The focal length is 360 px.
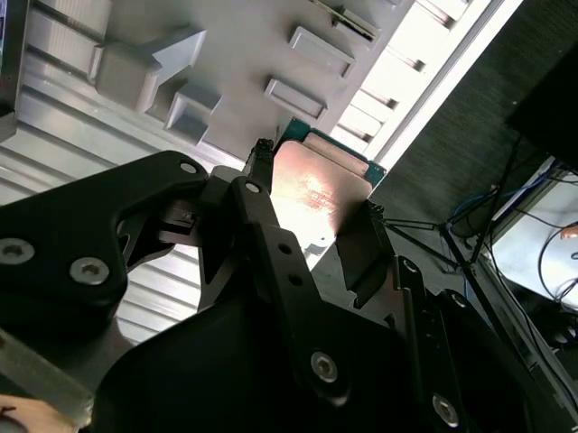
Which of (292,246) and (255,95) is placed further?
(255,95)

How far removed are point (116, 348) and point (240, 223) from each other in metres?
0.042

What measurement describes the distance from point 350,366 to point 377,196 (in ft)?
4.378

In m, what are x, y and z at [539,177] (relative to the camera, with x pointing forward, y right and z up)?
(1.018, 0.724, 0.108)

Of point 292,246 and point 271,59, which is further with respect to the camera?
point 271,59

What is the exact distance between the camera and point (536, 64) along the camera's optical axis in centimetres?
107.3

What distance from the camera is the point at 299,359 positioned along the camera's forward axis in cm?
6.1

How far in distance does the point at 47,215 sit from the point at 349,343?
0.067 meters

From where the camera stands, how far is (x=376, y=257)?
127 millimetres

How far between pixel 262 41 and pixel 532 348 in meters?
1.157

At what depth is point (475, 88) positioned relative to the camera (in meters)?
1.118

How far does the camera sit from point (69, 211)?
72 mm

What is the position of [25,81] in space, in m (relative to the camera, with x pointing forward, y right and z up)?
(0.337, -0.249, 0.127)

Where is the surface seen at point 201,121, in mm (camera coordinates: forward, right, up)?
(346, -83, 91)

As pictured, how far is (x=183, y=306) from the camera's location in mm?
500

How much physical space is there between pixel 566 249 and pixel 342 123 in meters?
1.372

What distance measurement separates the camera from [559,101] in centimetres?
102.1

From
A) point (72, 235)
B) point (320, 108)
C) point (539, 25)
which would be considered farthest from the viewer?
point (539, 25)

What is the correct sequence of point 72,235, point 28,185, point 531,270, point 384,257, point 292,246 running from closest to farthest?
1. point 72,235
2. point 292,246
3. point 384,257
4. point 28,185
5. point 531,270

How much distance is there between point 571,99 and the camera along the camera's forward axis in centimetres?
99.3

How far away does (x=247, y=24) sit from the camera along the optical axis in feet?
0.982

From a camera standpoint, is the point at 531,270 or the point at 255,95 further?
the point at 531,270

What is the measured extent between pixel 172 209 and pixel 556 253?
159.2 centimetres
